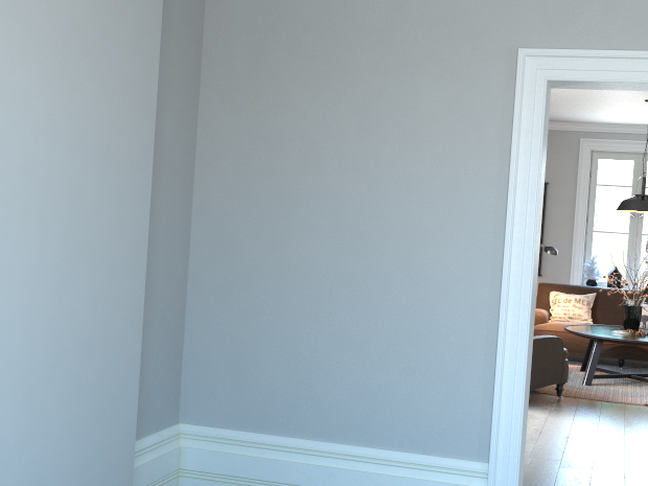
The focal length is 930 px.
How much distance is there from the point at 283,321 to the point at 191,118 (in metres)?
1.06

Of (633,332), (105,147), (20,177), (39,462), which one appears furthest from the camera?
(633,332)

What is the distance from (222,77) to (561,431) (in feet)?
11.9

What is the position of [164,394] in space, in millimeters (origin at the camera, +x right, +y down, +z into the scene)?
(-745, 712, 4425)

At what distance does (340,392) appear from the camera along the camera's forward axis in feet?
14.2

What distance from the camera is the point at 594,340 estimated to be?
30.2 ft

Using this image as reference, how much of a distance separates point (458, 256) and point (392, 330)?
18.1 inches

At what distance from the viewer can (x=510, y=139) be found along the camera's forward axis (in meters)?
4.07

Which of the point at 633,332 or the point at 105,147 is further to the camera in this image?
the point at 633,332

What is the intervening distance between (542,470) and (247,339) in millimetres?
2080

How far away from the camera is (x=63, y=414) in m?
3.15

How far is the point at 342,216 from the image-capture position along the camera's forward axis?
431 cm

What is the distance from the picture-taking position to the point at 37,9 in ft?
9.40

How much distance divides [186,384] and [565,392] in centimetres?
447

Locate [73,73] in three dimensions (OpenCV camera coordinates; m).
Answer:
(-0.81, -0.55, 3.07)

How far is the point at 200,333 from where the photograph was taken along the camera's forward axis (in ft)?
14.9

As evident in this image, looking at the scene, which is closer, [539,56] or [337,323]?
[539,56]

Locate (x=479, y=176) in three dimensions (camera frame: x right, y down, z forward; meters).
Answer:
(0.70, -0.30, 4.11)

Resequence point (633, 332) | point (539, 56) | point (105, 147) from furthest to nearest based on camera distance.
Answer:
point (633, 332) > point (539, 56) > point (105, 147)

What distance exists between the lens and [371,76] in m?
4.27

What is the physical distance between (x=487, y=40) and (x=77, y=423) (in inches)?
92.4

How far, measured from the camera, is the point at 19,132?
2.83 m
